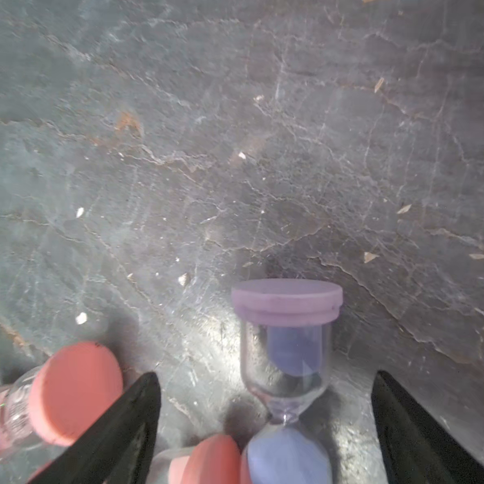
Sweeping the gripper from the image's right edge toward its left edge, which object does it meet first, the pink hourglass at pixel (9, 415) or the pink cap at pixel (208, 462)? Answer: The pink cap.
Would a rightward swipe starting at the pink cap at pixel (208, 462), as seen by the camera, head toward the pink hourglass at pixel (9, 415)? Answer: No.
